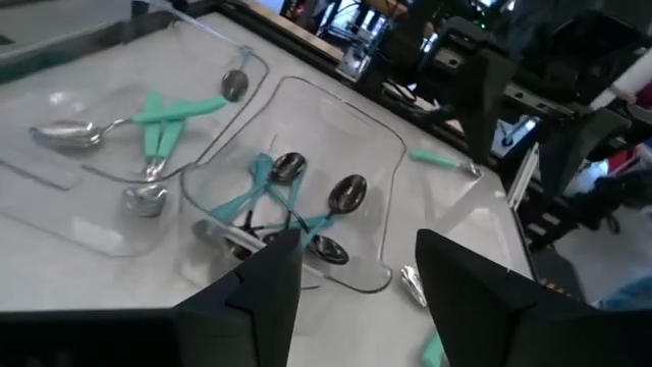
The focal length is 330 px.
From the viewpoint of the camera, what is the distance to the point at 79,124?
0.315m

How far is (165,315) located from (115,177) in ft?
1.075

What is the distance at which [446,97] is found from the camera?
0.279m

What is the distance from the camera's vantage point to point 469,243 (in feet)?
1.650

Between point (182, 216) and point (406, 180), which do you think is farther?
point (406, 180)

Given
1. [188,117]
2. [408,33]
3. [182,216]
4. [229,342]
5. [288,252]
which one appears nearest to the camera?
[229,342]

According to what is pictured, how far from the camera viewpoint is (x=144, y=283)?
260 millimetres

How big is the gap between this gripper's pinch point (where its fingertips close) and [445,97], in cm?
21.4

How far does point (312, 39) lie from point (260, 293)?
31.91 inches

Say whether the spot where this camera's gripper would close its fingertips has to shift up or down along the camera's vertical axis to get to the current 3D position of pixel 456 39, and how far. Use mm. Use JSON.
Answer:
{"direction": "up", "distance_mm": 131}

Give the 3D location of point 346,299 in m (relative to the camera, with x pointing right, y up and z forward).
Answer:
(0.018, -0.114, 0.335)

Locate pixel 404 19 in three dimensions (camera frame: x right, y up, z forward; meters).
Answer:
(0.140, 0.308, 0.607)

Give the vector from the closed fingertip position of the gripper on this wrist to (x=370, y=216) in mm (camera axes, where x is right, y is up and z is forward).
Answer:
(45, -21, 335)

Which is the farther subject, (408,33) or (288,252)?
(408,33)

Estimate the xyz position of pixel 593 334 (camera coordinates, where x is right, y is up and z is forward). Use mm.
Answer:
(35, -20, 43)

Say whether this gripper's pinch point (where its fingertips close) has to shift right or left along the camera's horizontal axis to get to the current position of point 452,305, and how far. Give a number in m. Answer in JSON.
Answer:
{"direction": "right", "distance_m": 0.020}

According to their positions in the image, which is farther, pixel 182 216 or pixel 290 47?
pixel 290 47

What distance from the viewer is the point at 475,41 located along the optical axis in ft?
0.816

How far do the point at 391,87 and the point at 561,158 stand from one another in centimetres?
51.3

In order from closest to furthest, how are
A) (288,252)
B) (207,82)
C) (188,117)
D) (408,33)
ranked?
(288,252)
(188,117)
(207,82)
(408,33)

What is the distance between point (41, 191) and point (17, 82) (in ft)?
0.506

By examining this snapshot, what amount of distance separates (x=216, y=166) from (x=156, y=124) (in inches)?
3.09

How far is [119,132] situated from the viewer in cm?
34.9

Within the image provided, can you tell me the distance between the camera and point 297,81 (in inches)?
24.66

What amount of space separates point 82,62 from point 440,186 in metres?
0.559

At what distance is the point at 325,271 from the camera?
1.134ft

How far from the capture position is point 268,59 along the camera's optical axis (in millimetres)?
635
